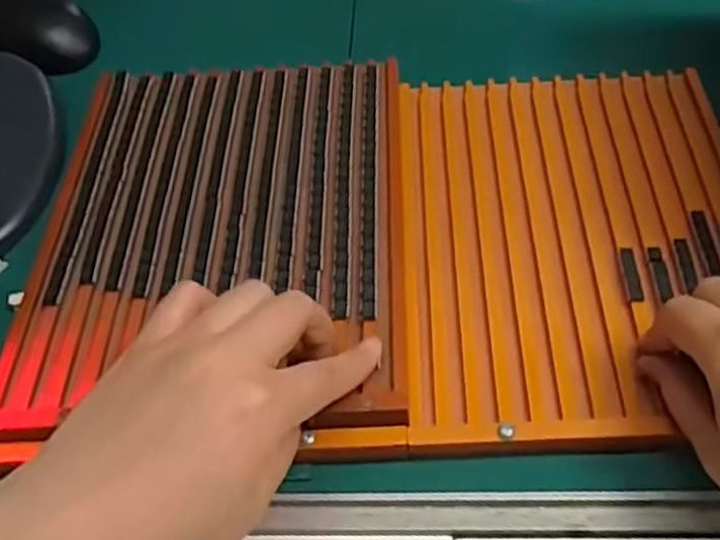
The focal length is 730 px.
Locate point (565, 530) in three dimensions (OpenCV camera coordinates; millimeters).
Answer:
(87, 109, 306)

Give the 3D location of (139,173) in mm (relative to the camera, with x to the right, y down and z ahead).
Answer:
(-119, -52, 404)

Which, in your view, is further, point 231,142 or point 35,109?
point 35,109

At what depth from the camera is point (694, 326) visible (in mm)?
258

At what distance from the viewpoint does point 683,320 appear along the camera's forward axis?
0.867ft

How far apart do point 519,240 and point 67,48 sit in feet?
1.152

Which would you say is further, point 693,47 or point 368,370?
point 693,47

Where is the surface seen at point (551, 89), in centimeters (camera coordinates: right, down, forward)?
(11.9, -11.2, 44.5)

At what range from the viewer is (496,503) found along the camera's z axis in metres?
0.314

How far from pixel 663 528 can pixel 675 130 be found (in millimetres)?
224

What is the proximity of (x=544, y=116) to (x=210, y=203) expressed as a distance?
0.657 feet

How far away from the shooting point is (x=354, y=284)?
13.71 inches

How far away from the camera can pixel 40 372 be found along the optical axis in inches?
13.43

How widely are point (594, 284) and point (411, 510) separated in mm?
138

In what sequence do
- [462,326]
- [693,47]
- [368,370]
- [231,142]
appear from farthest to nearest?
[693,47], [231,142], [462,326], [368,370]

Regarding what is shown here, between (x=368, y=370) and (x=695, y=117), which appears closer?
(x=368, y=370)

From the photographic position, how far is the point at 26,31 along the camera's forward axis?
52.9cm

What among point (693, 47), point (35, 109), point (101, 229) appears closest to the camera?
point (101, 229)

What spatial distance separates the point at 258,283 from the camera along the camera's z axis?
29.0 cm

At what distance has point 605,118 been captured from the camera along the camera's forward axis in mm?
424

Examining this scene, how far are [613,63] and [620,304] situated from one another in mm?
290

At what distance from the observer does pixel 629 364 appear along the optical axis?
1.066 feet

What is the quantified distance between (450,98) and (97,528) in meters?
0.317
